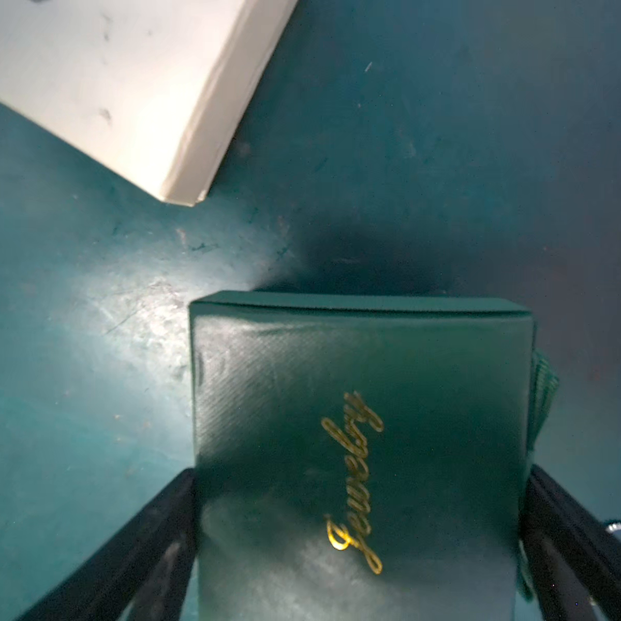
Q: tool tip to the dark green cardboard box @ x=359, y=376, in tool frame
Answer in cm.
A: 0.3 cm left, 3.6 cm up and 0.4 cm forward
